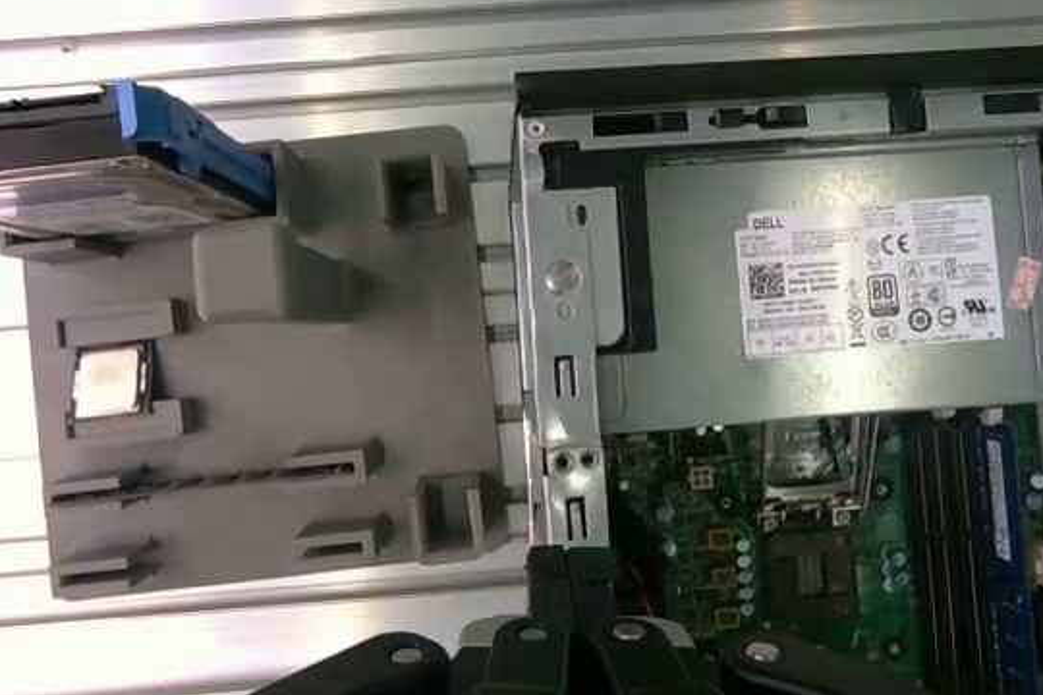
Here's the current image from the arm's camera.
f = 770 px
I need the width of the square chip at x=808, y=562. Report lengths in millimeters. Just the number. 40
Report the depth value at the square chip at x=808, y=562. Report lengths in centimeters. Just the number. 35.8
